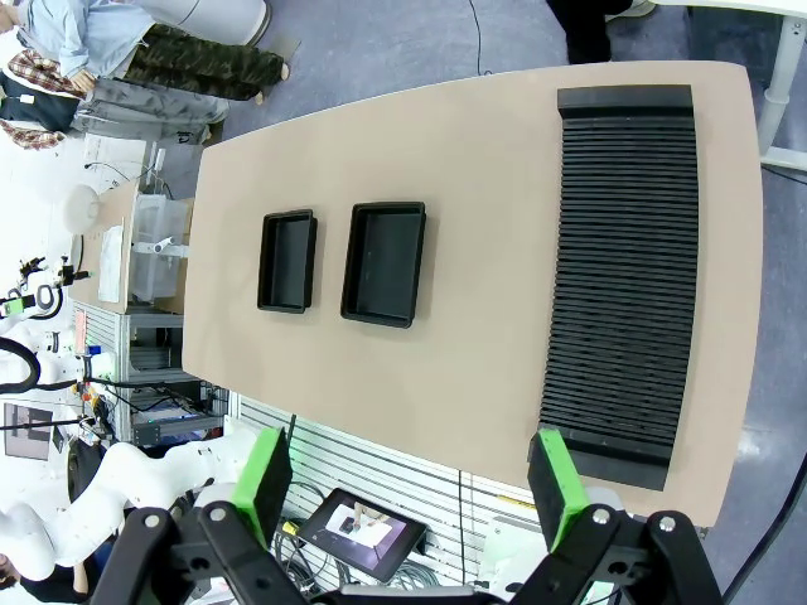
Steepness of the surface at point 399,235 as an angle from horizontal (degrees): 1
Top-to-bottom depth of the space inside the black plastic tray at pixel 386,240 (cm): 3
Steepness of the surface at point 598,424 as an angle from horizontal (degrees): 5
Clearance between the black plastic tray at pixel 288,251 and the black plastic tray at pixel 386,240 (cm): 9
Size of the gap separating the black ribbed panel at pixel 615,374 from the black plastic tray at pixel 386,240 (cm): 20
